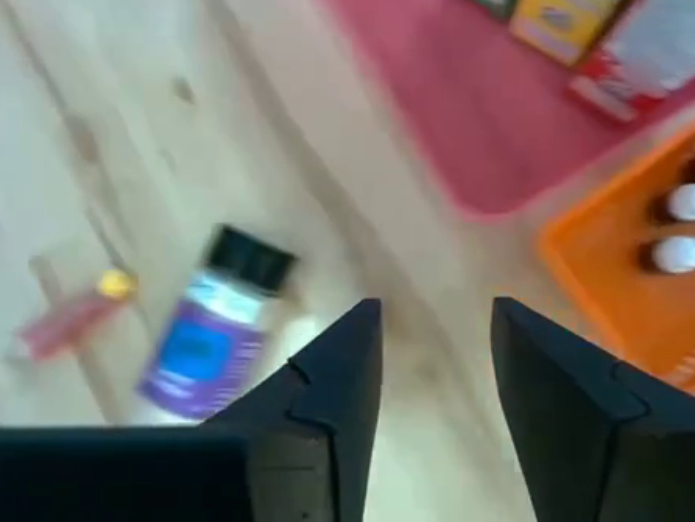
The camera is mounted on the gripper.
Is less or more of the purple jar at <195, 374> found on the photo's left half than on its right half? more
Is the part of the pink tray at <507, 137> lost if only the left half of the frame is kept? yes
